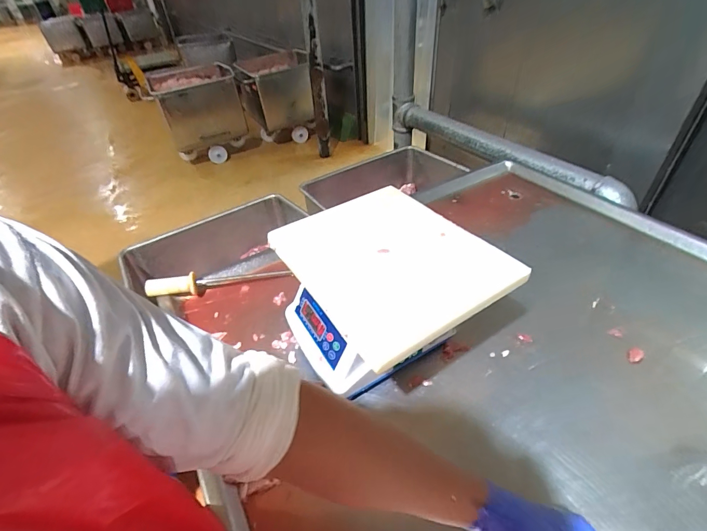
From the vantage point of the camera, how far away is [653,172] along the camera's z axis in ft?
4.68

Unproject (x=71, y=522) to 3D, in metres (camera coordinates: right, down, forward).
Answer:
(-0.148, 0.136, 0.191)

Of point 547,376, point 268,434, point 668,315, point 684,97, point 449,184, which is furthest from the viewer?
point 684,97

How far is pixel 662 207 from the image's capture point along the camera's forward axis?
1.64 m

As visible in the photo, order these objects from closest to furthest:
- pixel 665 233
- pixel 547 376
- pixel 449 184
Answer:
pixel 547 376 → pixel 665 233 → pixel 449 184

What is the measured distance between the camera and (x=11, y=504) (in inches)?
6.62

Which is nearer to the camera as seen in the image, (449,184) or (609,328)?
(609,328)

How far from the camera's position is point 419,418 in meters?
0.59

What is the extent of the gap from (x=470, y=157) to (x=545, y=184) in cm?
73.0

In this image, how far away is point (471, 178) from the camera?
3.773 ft

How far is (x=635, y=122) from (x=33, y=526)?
1970mm

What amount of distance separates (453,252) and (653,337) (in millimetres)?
414

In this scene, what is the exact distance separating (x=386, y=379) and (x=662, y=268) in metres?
0.68

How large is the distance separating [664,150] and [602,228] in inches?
31.87

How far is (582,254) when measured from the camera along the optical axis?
0.84m

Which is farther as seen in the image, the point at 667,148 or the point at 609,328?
the point at 667,148

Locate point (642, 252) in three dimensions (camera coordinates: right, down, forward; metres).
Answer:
(0.669, -0.029, 0.841)

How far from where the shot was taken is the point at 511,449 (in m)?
0.55

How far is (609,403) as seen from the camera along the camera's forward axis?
0.59 metres

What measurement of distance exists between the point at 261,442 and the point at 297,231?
17.87 inches

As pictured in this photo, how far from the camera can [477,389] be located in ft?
2.03

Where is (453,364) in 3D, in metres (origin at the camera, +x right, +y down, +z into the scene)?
(0.181, 0.179, 0.656)

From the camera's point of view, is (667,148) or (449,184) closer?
(449,184)
